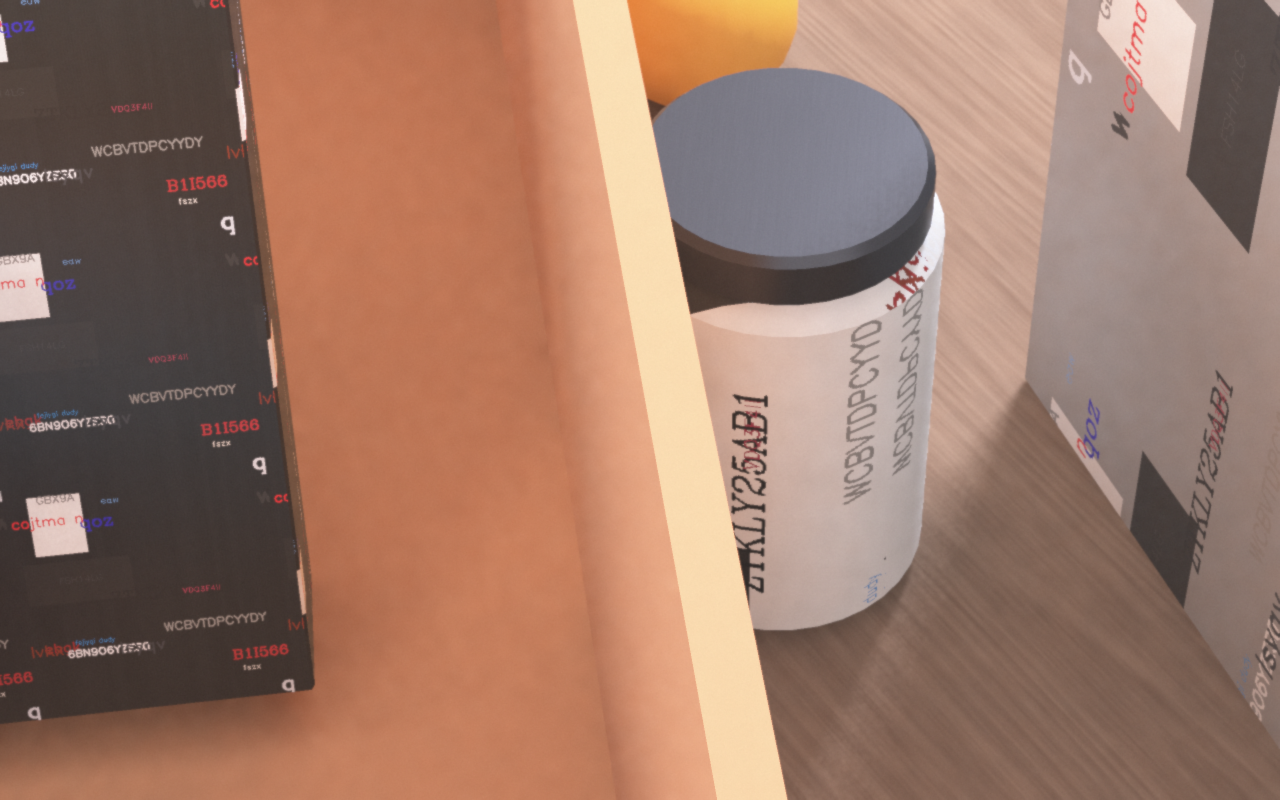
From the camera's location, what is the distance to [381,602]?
2.430 ft

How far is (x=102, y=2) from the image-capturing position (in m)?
0.617

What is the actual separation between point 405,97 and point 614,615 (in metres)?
0.291

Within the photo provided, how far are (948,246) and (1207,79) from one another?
194 mm

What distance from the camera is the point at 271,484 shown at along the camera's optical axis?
0.673 metres

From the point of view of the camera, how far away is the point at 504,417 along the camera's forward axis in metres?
0.785

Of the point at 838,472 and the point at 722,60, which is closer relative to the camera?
the point at 838,472

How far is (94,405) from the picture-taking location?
0.659m

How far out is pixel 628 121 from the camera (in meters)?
0.537

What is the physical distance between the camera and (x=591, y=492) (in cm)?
66.9

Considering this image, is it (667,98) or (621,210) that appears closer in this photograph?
(621,210)

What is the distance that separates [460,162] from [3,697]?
0.239 meters

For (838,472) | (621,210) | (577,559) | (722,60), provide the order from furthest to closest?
(722,60)
(577,559)
(838,472)
(621,210)

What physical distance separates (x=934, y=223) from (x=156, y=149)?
17.9cm

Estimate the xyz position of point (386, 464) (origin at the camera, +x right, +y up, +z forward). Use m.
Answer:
(-0.067, -0.017, 0.774)

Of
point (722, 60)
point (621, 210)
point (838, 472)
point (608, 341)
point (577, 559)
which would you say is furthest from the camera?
point (722, 60)

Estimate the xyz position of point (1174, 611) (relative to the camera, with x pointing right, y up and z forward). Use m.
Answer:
(0.135, -0.053, 0.739)

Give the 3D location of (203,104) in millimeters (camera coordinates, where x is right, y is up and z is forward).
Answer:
(-94, 64, 630)

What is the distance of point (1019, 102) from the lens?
877mm

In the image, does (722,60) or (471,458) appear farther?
(722,60)

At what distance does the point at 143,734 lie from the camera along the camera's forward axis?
71.3 cm

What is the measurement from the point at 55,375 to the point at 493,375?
6.63 inches

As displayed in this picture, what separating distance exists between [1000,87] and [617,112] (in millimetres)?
364
